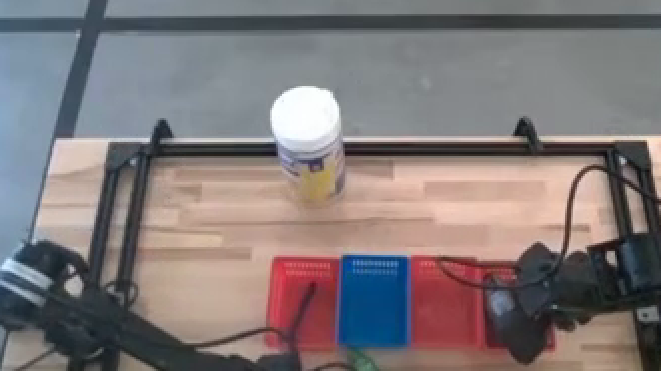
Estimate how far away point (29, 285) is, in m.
0.669
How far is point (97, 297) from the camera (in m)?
0.668
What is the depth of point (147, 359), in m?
0.699
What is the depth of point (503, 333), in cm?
82.2
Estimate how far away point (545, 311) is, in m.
0.842
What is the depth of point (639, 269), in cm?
69.8
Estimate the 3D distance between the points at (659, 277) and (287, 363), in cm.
51.8
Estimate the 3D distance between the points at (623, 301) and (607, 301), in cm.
1.7
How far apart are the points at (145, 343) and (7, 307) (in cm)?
14.4
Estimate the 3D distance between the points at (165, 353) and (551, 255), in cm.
50.0
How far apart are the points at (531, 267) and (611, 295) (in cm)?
9.3
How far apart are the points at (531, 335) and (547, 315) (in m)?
0.042
